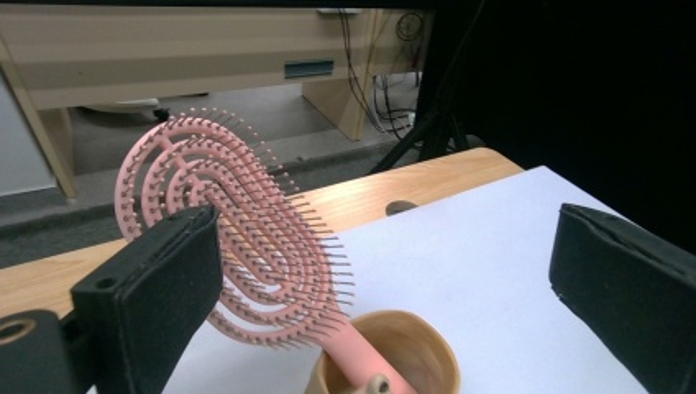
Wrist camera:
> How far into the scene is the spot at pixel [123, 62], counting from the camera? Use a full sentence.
The z-distance from the camera to the spot at pixel [123, 62] is 108.6 cm.
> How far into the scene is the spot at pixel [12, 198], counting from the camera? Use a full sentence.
The z-distance from the camera to the spot at pixel [12, 198] is 118.5 cm.
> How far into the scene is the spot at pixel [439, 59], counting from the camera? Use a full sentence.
The z-distance from the camera to the spot at pixel [439, 59] is 140.6 cm.
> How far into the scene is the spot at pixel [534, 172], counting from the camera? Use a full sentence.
The z-distance from the camera to the spot at pixel [534, 172] is 52.1 cm.
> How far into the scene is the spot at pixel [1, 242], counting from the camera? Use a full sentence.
The z-distance from the camera to the spot at pixel [1, 242] is 105.4 cm.
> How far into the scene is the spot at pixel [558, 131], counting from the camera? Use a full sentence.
The z-distance from the camera to the spot at pixel [558, 131] is 120.5 cm.
